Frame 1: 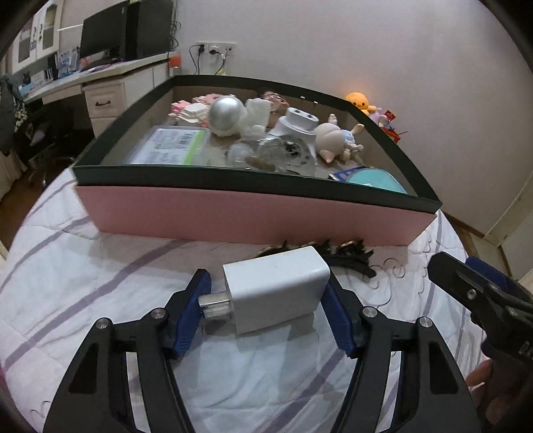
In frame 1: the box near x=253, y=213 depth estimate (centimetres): 12
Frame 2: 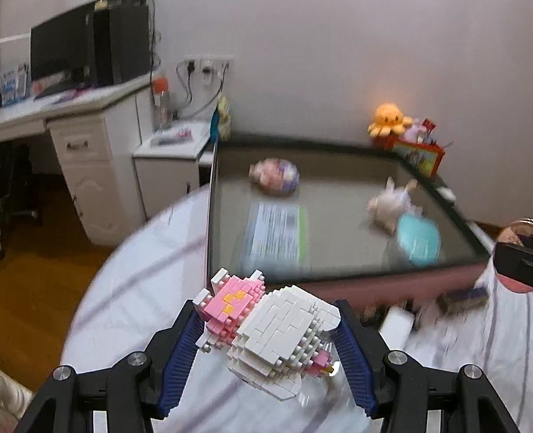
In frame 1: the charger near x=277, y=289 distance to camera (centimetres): 9
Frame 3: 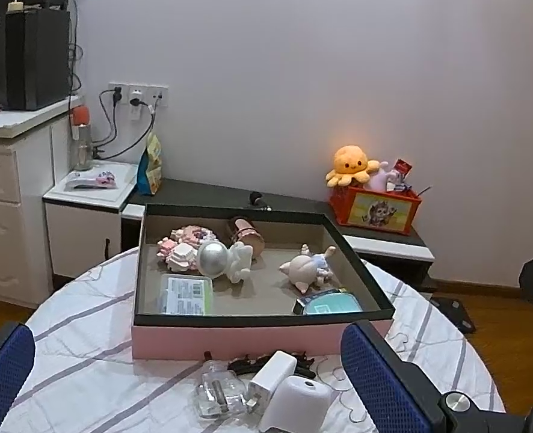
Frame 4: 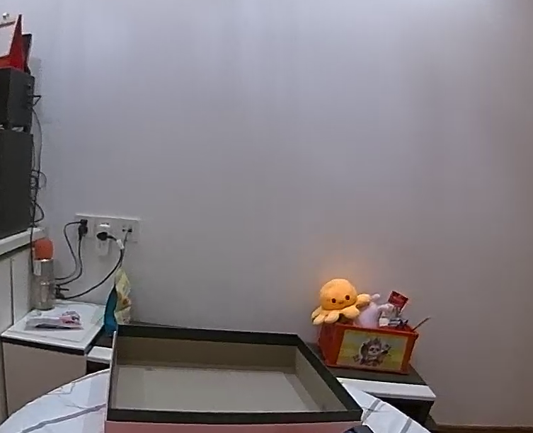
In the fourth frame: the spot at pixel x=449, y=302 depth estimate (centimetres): 171
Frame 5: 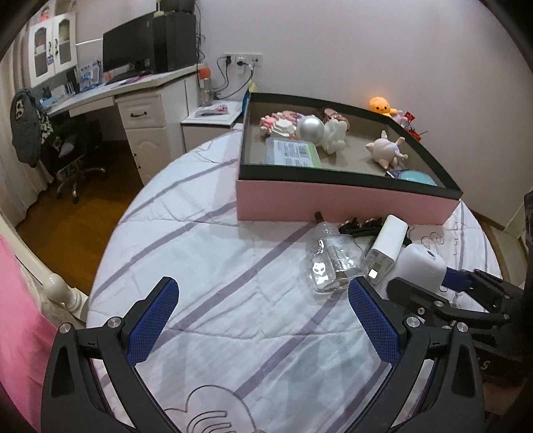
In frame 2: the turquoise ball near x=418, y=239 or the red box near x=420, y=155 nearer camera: turquoise ball
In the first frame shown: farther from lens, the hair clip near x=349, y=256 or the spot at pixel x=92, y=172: hair clip near x=349, y=256
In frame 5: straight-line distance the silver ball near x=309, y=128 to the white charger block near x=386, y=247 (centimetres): 19
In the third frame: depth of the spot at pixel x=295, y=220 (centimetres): 58
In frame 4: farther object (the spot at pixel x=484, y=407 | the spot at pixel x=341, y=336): spot at pixel x=484, y=407
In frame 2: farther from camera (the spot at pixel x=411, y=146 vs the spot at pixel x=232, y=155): spot at pixel x=411, y=146
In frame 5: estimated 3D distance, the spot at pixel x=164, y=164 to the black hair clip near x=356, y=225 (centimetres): 114
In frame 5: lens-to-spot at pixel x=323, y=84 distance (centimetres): 103
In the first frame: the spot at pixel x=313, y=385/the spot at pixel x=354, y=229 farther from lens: spot at pixel x=354, y=229
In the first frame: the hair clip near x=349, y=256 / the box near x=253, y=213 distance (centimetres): 8
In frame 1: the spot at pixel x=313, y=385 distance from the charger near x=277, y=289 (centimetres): 7
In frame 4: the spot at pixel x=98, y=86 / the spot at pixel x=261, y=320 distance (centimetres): 108
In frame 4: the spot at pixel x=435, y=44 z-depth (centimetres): 163
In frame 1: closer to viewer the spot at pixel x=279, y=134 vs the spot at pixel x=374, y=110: spot at pixel x=279, y=134
